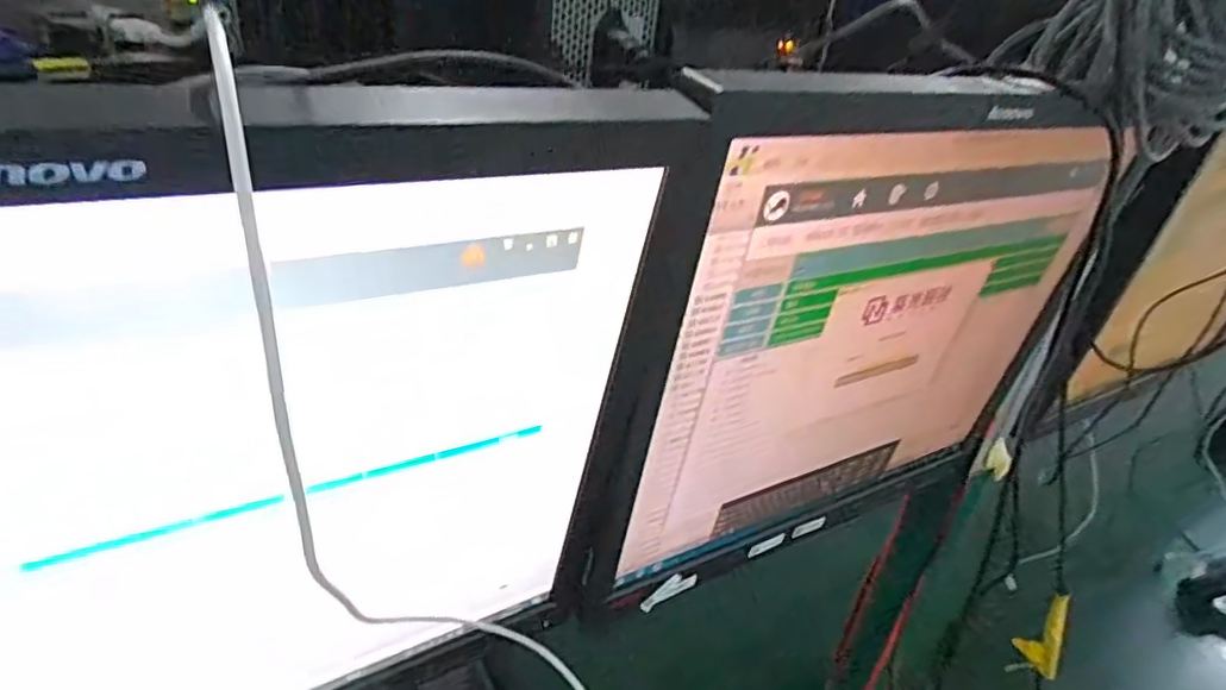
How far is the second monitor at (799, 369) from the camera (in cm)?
41.8
